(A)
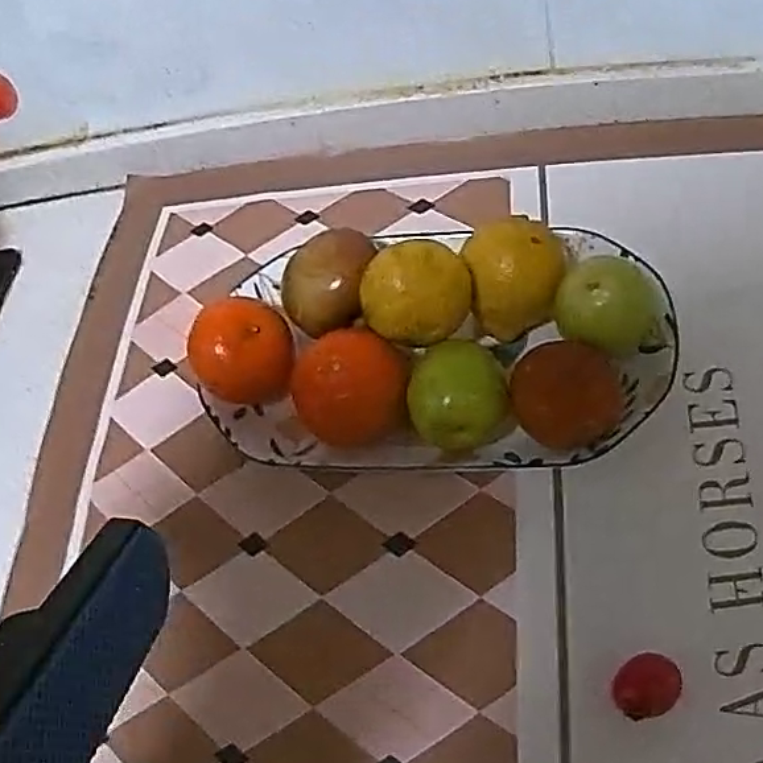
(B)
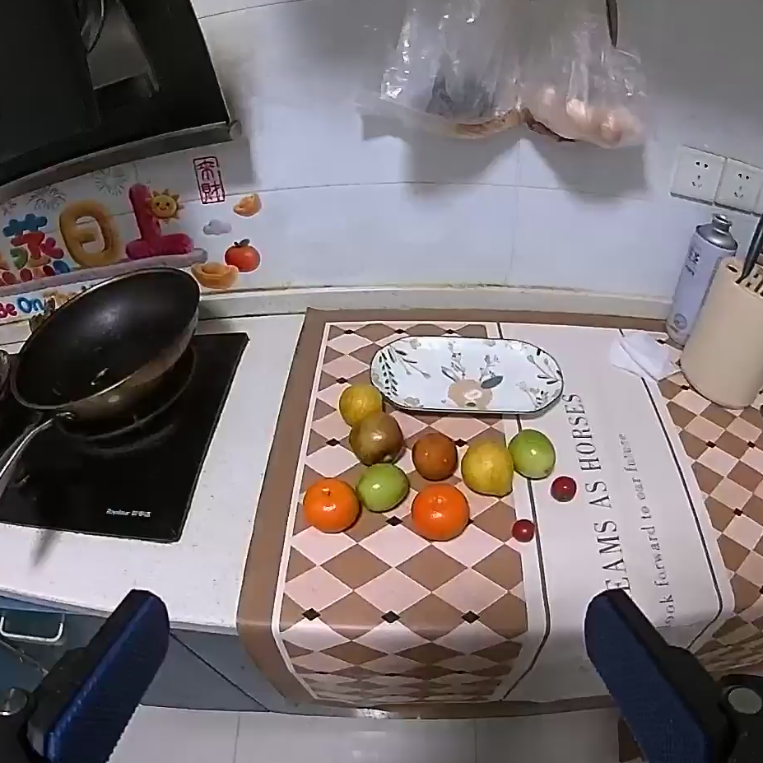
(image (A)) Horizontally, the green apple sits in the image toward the right.
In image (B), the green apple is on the right.
